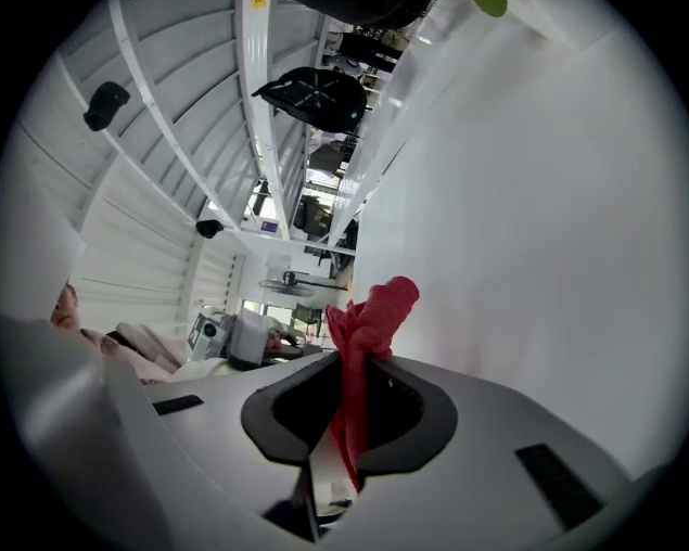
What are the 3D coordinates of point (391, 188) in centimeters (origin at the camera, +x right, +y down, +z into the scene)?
(8.8, -16.8, 28.6)

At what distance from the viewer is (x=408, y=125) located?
305 millimetres

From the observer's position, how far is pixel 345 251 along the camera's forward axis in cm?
142.2

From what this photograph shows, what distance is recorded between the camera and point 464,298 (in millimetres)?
108

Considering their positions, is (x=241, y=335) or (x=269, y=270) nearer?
(x=241, y=335)

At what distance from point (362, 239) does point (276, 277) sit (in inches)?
158.06

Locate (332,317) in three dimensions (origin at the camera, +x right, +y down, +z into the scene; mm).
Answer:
(-8, 28, 109)

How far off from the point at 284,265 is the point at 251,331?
419.6cm

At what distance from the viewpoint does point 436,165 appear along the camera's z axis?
15.8 cm

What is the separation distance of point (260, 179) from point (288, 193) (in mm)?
741

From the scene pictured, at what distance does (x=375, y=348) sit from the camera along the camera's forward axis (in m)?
0.097

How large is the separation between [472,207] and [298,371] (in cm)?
17.0

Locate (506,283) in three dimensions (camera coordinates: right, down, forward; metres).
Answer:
(0.101, 0.005, 0.077)

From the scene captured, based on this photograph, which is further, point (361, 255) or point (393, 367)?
point (361, 255)

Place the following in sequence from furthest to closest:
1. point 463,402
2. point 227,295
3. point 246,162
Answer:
point 227,295 → point 246,162 → point 463,402

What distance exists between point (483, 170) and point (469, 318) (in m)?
0.121

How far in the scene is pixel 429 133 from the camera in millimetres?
174

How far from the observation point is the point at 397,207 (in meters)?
0.251

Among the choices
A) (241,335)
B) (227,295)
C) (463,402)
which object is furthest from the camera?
(227,295)

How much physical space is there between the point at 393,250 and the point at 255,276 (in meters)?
4.405

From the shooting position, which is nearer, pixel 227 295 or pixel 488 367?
pixel 488 367

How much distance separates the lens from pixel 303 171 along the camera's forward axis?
1.238m

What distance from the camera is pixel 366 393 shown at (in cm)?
9.1
